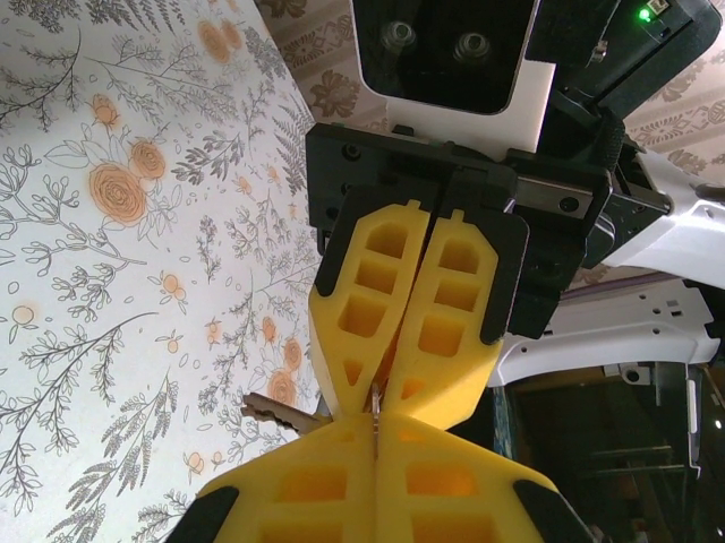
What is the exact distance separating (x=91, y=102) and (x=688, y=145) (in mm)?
696

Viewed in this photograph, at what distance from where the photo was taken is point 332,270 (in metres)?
0.120

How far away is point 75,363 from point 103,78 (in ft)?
0.612

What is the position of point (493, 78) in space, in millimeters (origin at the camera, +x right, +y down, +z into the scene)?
(32, -49, 111)

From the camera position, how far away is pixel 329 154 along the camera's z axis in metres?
0.145

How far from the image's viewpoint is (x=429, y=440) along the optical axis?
7.7 centimetres

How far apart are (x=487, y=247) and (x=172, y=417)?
0.236 metres

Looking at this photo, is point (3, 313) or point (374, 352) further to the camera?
point (3, 313)

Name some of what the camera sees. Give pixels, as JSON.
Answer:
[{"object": "toothed key blade", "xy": [275, 412]}]

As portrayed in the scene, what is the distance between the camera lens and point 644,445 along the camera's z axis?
3.329 metres

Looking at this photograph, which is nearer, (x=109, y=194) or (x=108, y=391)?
(x=108, y=391)

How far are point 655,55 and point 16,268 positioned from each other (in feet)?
0.976

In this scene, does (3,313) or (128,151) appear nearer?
(3,313)

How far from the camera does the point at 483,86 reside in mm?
114

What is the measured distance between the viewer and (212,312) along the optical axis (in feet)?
1.068

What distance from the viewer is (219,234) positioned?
35.4cm

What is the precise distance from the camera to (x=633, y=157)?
0.251 meters

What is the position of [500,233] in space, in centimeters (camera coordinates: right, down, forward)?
(3.7, -1.1, 12.2)
